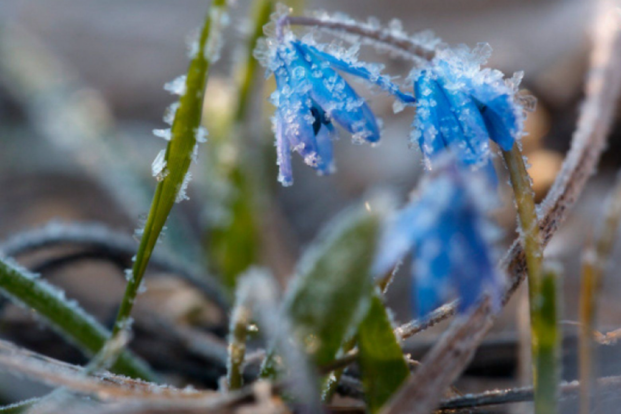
Estimate how far from the lens the broad green leaf at 334,284 is. Roughly is fine. -> 8 cm
Let me know the depth of the frost-covered stem at 528,243. Roughly is fine. -> 9 cm
Give me the range from the camera to the point at 447,85. Roughly is fine. -> 10 cm
Determine whether the point at 418,237 or the point at 42,307 is closer to the camera. -> the point at 418,237
